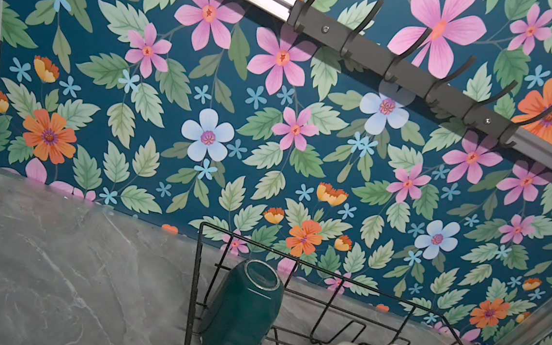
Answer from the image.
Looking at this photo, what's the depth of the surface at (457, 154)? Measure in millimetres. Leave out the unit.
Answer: 624
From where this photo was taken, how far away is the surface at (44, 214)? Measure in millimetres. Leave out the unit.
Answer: 460
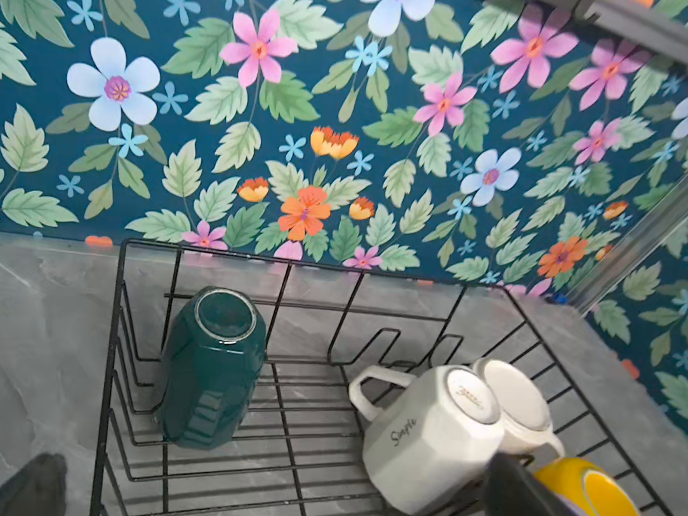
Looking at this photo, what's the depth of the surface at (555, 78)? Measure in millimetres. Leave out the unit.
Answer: 561
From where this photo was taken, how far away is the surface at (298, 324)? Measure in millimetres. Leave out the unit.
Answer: 525
